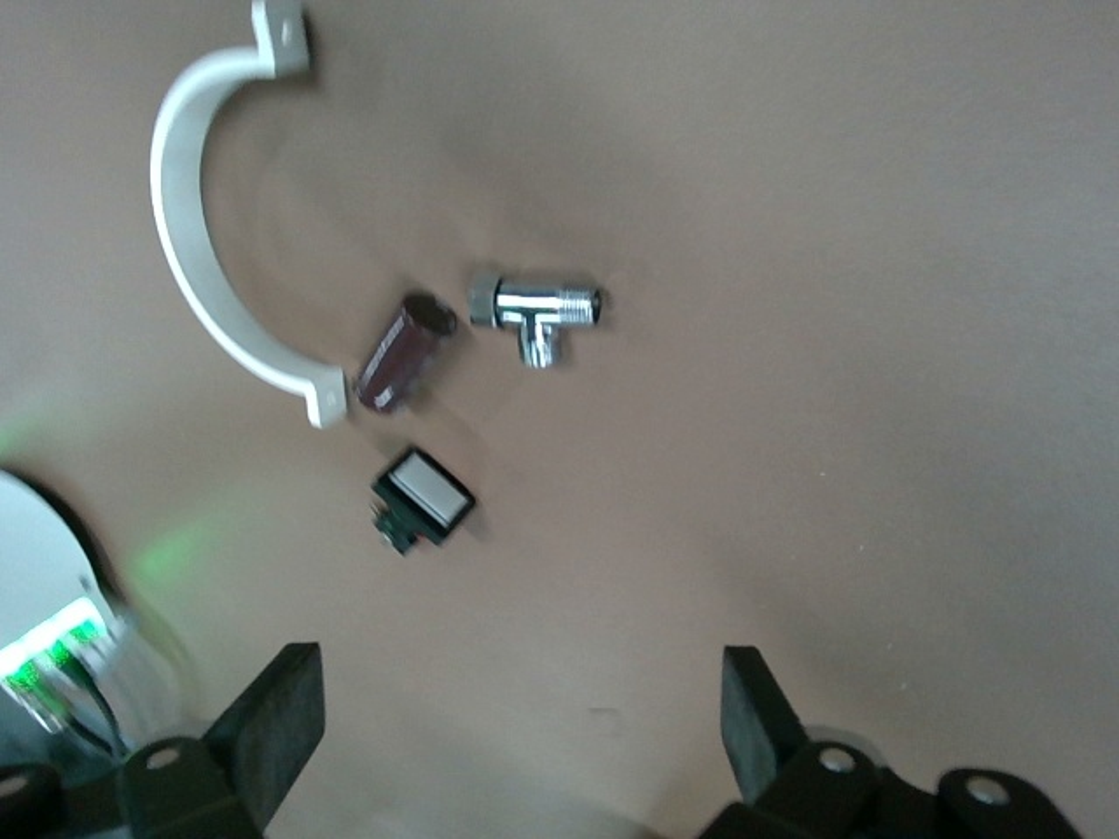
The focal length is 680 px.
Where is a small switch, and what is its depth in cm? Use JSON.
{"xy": [422, 497], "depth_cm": 36.3}
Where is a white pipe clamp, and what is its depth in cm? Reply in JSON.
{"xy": [200, 264], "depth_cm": 36.5}
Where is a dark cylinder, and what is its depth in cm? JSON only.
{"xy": [408, 352], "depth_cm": 32.4}
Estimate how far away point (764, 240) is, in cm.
27.2
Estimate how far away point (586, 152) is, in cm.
28.1
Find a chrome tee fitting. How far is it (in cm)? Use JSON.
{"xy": [535, 312], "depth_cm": 30.1}
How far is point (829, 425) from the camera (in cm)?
29.6
